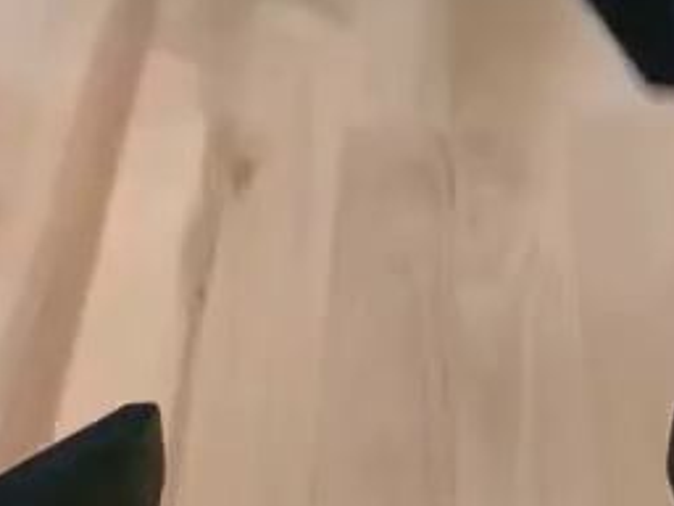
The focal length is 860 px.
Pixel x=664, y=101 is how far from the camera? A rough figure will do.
37cm.
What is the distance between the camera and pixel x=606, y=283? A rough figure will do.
32cm.
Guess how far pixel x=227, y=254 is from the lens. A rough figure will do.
34cm.
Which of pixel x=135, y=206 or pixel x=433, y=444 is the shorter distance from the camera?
Pixel x=433, y=444.
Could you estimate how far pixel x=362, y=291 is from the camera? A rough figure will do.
32cm.
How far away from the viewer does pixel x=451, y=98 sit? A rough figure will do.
38cm.
